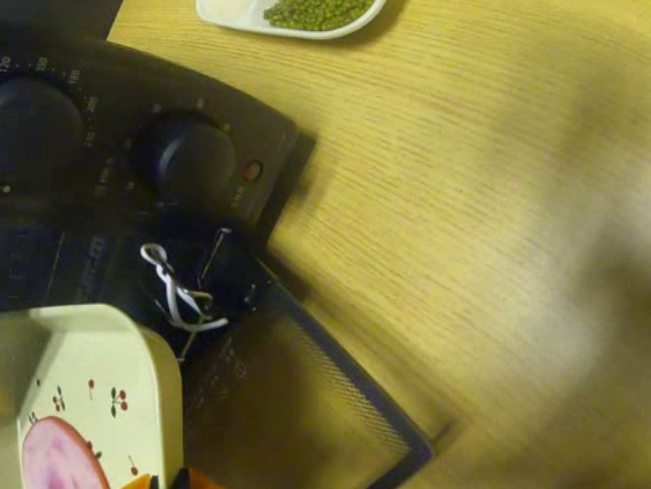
How far into the scene is the surface at (49, 214), counting from the camera? 13.1 cm.
Estimate the distance that separates the surface at (65, 137) and the surface at (219, 321). 10.5 cm.
depth check: the surface at (65, 137) vs the surface at (219, 321), which is farther The surface at (219, 321).
If I'm looking through this camera, how far away is the surface at (367, 454)? 14.1 cm.
The surface at (516, 289) is less than 7 cm from camera, true? No.
The surface at (215, 197) is how far from the camera? 17.6 cm.
Need depth of the surface at (176, 268) from the camera. 18.9 cm.
What distance separates the surface at (516, 289) from the surface at (49, 214)? 18.1 cm.
